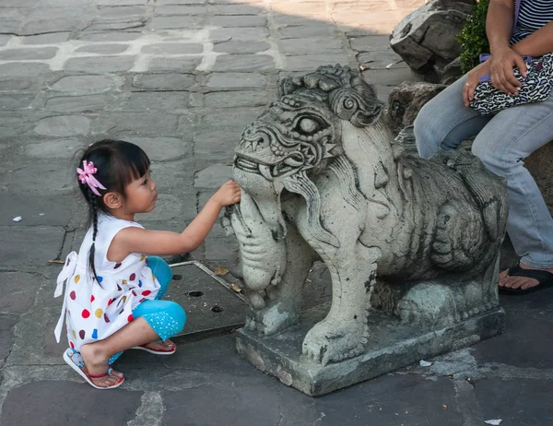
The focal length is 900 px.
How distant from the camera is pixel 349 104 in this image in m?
3.04

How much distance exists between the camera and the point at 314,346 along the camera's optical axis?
319 cm

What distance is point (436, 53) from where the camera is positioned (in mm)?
6703

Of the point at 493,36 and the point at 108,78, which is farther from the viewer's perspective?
the point at 108,78

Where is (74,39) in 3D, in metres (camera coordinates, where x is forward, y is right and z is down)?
(8.55, -1.93, -1.65)

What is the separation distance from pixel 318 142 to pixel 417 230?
1.80 ft

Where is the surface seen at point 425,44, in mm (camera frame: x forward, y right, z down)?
(6723, 1115, -1260)

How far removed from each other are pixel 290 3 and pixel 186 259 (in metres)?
5.68

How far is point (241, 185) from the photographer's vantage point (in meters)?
3.08

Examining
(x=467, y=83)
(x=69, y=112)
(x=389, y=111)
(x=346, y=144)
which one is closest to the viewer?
(x=346, y=144)

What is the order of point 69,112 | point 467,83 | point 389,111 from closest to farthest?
point 467,83 → point 389,111 → point 69,112

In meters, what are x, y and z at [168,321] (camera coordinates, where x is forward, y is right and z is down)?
(3.35, -0.40, 0.40)

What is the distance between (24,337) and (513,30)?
2.50 m

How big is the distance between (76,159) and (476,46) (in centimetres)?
230

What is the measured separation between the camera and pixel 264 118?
121 inches

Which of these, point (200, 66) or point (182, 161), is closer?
point (182, 161)

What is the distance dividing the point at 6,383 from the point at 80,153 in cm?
101

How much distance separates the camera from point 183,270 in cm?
431

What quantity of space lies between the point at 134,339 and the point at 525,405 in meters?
1.44

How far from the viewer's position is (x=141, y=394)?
3266 mm

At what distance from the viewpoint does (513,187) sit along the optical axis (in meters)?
3.87

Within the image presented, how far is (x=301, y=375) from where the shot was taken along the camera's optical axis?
3.20m

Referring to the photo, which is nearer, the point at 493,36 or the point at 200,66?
the point at 493,36
